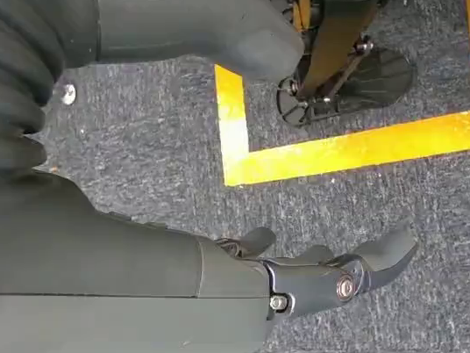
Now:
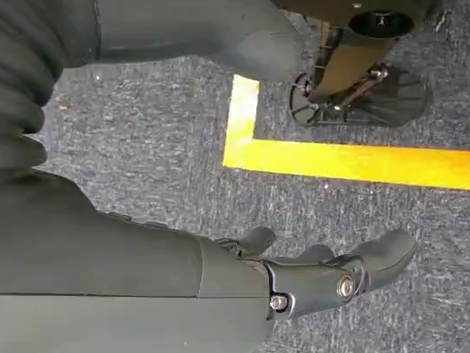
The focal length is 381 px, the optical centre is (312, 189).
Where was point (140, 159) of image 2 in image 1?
[141, 200]
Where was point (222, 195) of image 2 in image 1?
[231, 215]
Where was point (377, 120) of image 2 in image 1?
[368, 103]
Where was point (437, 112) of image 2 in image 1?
[426, 81]
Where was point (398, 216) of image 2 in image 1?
[411, 192]
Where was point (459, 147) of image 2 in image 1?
[455, 110]
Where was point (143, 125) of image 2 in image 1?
[137, 165]
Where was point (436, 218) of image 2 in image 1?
[450, 184]
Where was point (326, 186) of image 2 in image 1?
[333, 180]
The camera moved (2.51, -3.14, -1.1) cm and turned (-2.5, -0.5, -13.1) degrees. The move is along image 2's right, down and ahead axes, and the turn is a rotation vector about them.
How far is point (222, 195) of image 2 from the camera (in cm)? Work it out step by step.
In image 1: (231, 215)
Lens distortion: small
With the camera's turn undone = (231, 215) rotated by (2.5, 0.5, 13.1) degrees = (233, 180)
Parallax in y = 180 - 195 = -15 px
Pixels from centre = 180 - 189 = -9 px
Depth = (focal length × move down - pixels from centre × move ahead) / parallax = (381 × (-3.14) - (-9) × (-1.1)) / (-15) = (-1196.34 - 9.9) / (-15) = -1206.24 / (-15) = 80.4 cm
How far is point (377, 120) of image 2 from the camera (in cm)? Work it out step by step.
In image 1: (368, 103)
Lens distortion: small
With the camera's turn undone = (368, 103) rotated by (2.5, 0.5, 13.1) degrees = (392, 101)
Parallax in y = 101 - 120 = -19 px
Pixels from centre = 101 - 189 = -88 px
Depth = (focal length × move down - pixels from centre × move ahead) / parallax = (381 × (-3.14) - (-88) × (-1.1)) / (-19) = (-1196.34 - 96.8) / (-19) = -1293.14 / (-19) = 68.1 cm
